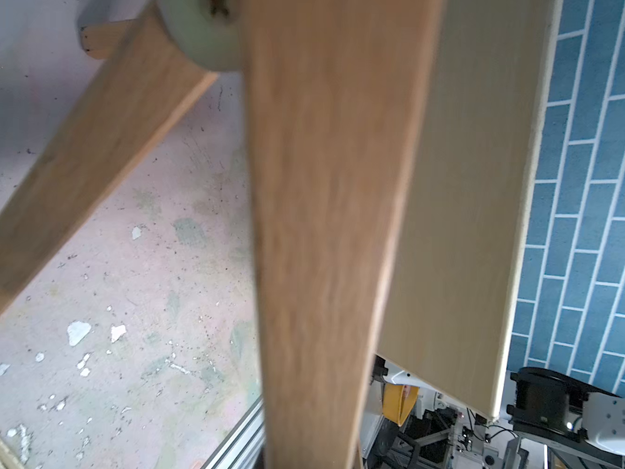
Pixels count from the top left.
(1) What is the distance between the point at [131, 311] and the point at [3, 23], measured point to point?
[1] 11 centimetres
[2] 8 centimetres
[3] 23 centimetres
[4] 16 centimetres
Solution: [3] 23 centimetres
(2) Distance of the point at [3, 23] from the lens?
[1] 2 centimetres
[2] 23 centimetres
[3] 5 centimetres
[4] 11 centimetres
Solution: [2] 23 centimetres
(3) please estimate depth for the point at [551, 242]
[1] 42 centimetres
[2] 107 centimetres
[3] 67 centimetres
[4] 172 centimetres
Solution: [3] 67 centimetres
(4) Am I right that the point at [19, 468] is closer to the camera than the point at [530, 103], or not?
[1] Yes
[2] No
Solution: [2] No
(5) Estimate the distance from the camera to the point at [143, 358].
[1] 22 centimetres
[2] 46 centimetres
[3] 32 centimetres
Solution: [3] 32 centimetres
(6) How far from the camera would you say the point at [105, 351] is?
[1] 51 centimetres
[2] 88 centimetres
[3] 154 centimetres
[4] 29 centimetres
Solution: [4] 29 centimetres
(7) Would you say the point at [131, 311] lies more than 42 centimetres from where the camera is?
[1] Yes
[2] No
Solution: [2] No
